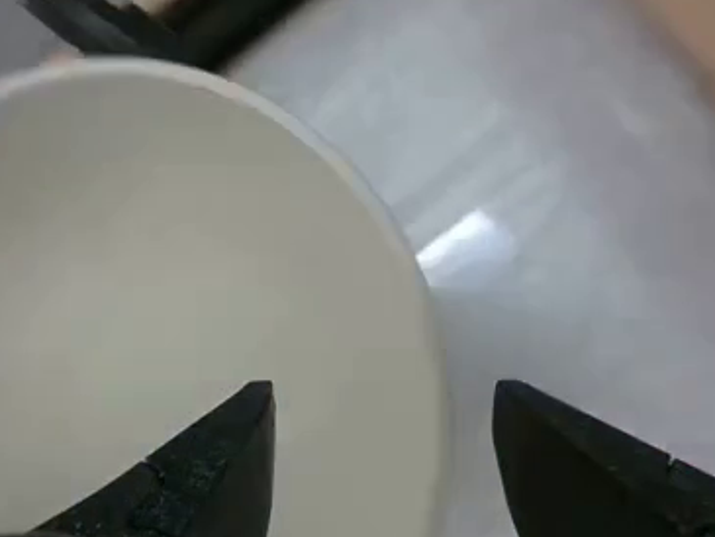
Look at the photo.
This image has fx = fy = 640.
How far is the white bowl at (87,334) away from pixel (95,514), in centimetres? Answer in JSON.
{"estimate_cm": 11.8}
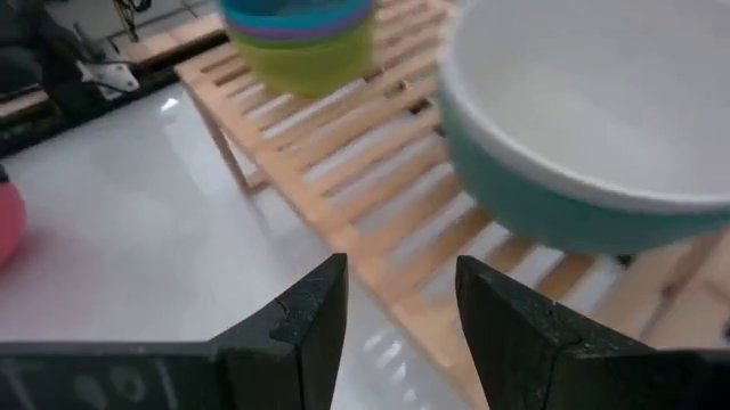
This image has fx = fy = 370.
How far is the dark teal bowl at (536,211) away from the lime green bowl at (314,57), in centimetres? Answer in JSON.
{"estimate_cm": 18.7}
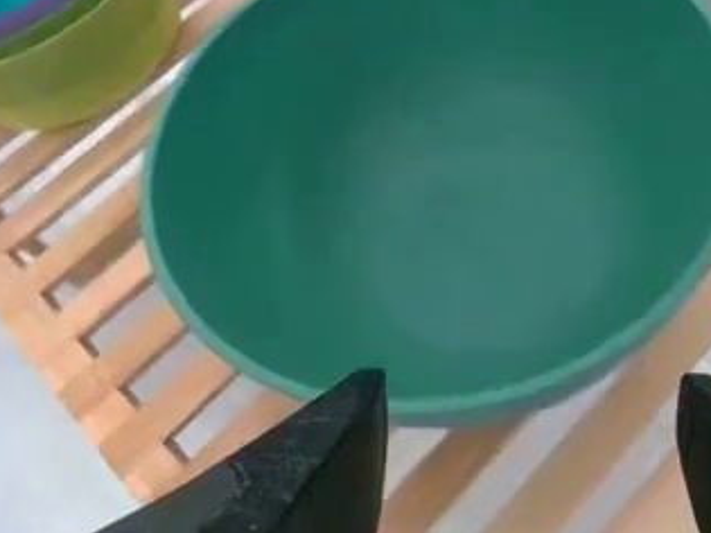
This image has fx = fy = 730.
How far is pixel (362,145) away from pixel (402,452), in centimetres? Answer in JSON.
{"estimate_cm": 10.1}
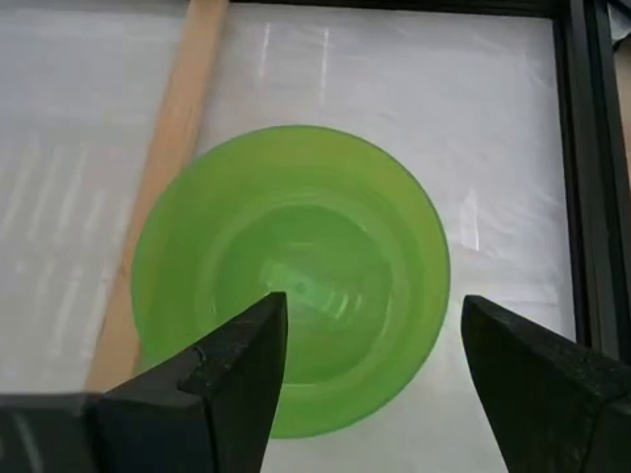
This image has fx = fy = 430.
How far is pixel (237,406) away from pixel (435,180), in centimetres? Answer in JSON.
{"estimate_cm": 18.0}
